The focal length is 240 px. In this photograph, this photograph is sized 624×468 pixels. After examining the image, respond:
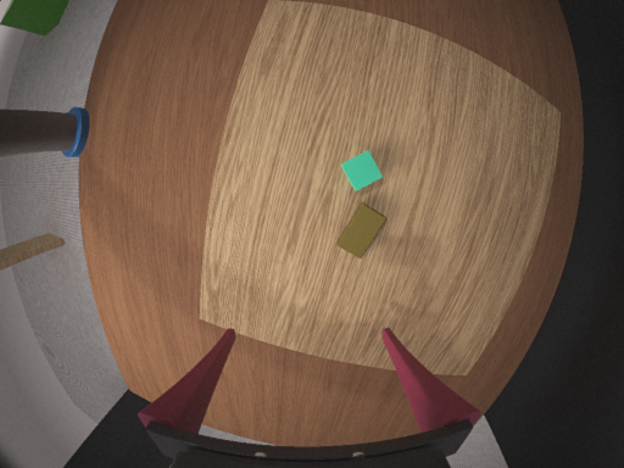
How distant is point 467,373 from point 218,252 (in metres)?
0.419

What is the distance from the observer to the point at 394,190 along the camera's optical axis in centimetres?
24.1

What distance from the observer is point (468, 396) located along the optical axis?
12.03 inches

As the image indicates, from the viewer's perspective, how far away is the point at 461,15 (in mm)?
174

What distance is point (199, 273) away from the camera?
287mm

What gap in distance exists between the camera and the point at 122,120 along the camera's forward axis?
24.7 centimetres

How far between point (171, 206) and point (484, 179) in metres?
0.381

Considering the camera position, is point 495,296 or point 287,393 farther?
point 287,393

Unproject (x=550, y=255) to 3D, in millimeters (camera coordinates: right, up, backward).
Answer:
(354, -32, -234)

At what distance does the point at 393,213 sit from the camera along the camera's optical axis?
0.246 meters

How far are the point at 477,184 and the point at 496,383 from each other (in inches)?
14.72

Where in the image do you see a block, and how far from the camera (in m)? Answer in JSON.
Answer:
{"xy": [361, 230], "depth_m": 0.233}

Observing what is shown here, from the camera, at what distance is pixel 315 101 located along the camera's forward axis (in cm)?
22.6

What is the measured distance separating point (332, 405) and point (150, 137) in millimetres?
480

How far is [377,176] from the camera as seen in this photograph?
8.34 inches

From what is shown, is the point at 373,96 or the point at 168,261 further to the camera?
the point at 168,261

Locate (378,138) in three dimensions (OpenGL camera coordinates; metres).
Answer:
(0.068, 0.098, -0.229)

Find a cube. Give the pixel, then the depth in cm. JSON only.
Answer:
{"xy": [361, 171], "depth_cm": 21.2}
